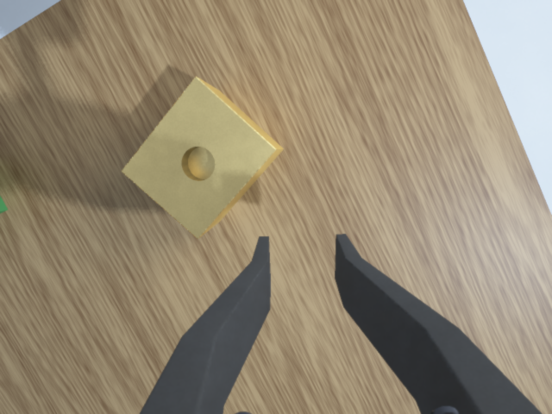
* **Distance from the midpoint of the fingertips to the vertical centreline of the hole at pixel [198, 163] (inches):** 3 inches
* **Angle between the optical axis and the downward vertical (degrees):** 11 deg
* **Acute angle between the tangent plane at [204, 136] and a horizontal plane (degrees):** 0 deg
